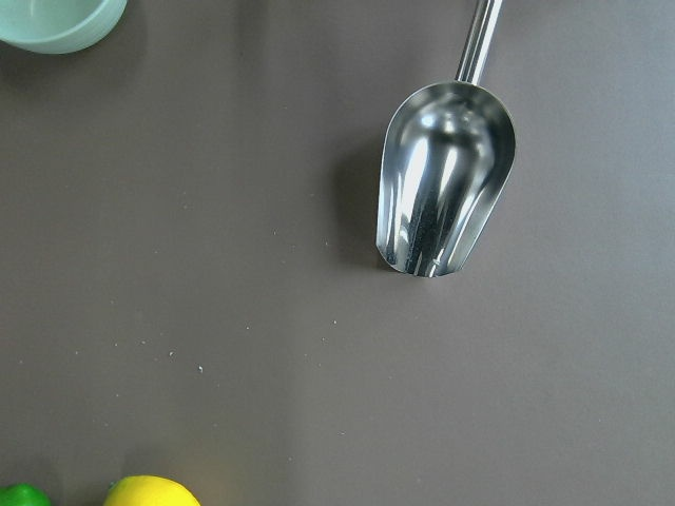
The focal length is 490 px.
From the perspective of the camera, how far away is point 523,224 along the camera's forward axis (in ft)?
1.289

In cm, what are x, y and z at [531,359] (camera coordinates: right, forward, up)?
(15.1, 38.2, -8.5)

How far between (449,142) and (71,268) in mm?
321

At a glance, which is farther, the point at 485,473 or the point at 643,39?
the point at 643,39

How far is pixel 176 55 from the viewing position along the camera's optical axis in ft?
1.362

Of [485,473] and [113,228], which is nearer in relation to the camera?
[485,473]

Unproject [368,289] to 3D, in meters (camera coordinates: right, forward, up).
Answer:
(0.024, 0.391, -0.031)

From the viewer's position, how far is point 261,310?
1.286 ft

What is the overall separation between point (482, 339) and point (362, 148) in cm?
18.2

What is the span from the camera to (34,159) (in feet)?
1.343

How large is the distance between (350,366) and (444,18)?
300mm

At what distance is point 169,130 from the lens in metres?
0.409

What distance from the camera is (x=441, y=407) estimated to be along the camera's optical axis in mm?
381

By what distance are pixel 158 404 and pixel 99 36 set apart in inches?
11.79

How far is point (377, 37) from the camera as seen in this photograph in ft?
1.351

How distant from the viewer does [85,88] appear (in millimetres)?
414

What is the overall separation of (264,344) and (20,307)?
20.3 cm

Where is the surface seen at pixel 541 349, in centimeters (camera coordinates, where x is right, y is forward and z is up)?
(15.9, 38.3, -7.7)

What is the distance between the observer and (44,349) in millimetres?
393

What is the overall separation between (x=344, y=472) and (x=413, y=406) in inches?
2.92
